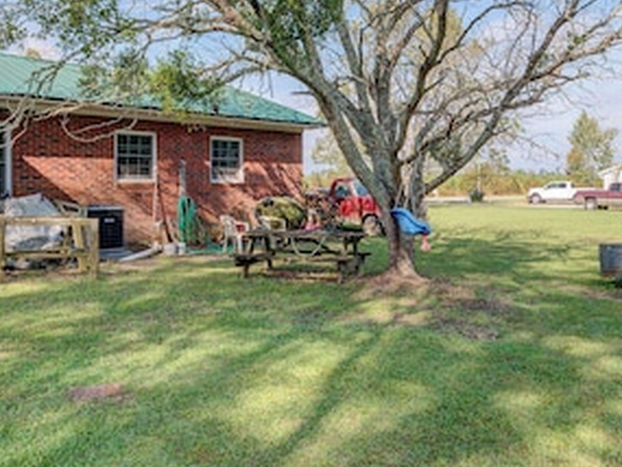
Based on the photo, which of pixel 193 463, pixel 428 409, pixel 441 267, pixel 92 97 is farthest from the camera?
pixel 441 267

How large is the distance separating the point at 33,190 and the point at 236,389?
33.6ft

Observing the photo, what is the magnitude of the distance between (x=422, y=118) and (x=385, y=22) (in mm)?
1893

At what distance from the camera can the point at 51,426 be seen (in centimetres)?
409

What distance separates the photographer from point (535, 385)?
15.0 feet

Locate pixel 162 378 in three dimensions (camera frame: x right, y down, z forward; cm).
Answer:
(-112, 113, 503)

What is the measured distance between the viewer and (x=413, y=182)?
33.9 feet

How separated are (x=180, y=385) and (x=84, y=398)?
65cm

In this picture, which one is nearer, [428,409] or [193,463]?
[193,463]

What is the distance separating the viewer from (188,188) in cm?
1559

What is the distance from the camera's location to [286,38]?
24.0ft

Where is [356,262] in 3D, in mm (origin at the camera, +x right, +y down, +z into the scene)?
(800, 470, 9927)

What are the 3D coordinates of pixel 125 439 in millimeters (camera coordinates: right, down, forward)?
(-1062, 1209, 3842)

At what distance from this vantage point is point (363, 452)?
354 centimetres

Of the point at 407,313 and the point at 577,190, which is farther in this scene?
the point at 577,190

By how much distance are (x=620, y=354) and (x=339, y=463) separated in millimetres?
3332

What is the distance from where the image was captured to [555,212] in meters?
31.7

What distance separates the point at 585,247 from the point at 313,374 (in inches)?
470

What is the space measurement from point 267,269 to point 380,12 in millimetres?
4550

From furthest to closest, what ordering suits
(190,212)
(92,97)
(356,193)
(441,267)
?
(356,193), (190,212), (441,267), (92,97)

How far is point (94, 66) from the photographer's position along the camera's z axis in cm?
827

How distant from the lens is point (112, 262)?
12337 millimetres

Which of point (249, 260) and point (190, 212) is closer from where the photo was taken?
point (249, 260)
